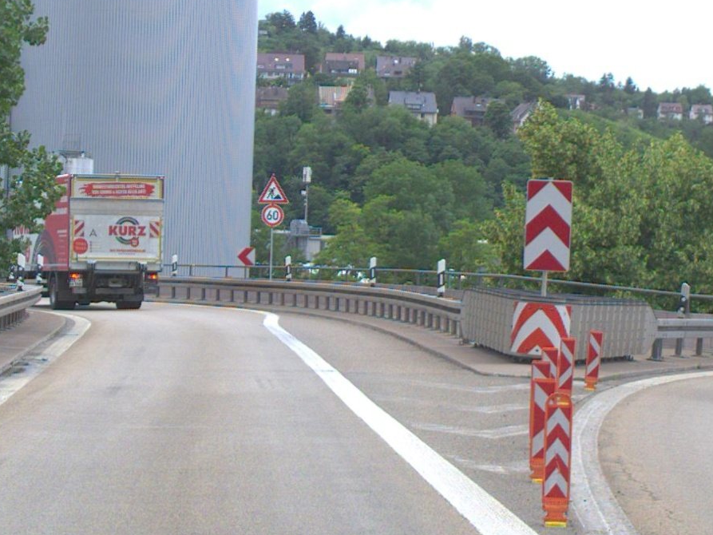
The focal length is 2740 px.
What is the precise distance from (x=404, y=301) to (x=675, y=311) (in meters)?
8.34

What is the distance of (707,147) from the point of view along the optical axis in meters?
63.7

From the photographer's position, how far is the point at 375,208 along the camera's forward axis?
7413 cm

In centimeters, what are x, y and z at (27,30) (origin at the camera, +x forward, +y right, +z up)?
(4528, -546, 391)

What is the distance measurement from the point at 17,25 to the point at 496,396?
18179 mm

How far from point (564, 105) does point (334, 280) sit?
11.1m

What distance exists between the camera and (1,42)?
4529 cm

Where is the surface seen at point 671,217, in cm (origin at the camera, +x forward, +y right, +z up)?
(6250, 715, 112)

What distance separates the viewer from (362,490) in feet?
58.1

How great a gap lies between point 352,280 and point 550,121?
8969 millimetres

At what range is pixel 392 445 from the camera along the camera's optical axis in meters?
21.9

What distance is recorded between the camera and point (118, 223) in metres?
70.5

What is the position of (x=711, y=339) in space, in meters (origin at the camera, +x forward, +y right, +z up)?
(49.80, 6.40, -1.30)

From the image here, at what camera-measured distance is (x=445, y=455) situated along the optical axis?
20.9m

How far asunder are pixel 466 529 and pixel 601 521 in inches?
40.2

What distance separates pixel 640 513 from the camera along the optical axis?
16595mm

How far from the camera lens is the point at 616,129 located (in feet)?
210
